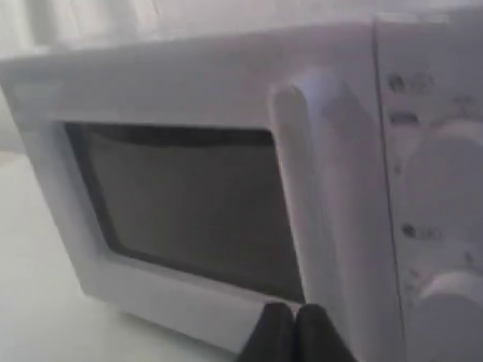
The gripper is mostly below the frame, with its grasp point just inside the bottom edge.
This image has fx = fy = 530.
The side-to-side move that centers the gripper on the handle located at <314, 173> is 14 mm right.
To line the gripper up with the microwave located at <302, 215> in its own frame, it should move 9 mm right and 26 mm down.
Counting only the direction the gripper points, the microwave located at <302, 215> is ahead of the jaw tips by 143 mm.
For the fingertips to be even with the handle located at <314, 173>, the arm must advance 137 mm.
